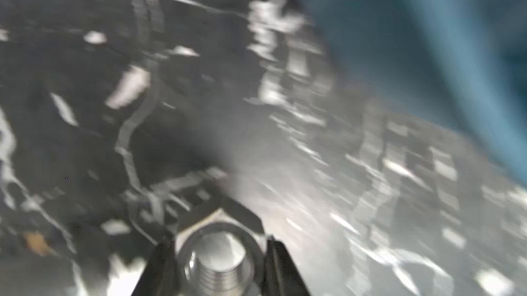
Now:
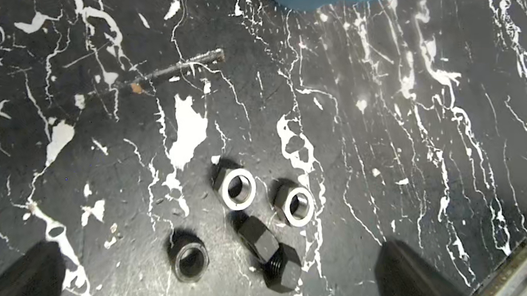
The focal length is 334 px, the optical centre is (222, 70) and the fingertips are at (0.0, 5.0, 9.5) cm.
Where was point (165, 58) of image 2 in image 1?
[100, 187]
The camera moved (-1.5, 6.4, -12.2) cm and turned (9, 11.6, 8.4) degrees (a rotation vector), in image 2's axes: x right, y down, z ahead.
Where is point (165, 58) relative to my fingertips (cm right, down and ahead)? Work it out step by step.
In image 1: (100, 187)
Lens distortion: small
Without the rotation = (100, 187) rotated by (-9, -11.6, -8.4) degrees = (29, 292)
Disparity in y = 292 − 58 = 234 px
Pixels from centre = 292 − 70 = 222 px
Depth = (focal length × move down − pixels from centre × move ahead) ÷ disparity = (334 × 6.4 − 222 × (-12.2)) ÷ 234 = (2137.6 − (-2708.4)) ÷ 234 = 4846 ÷ 234 = 20.7 cm
Right of the camera = (x − centre x) × depth ÷ focal length = (165 − 222) × 20.7 ÷ 334 = -3.5 cm
Down from the camera = (y − centre y) × depth ÷ focal length = (58 − 70) × 20.7 ÷ 334 = -0.7 cm
From the fingertips = (right, down, depth) − fingertips = (-3.5, -0.7, 20.7) − (0.0, 5.0, 9.5) = (-3.5, -5.7, 11.2) cm
Would the fingertips close on that exact spot? no
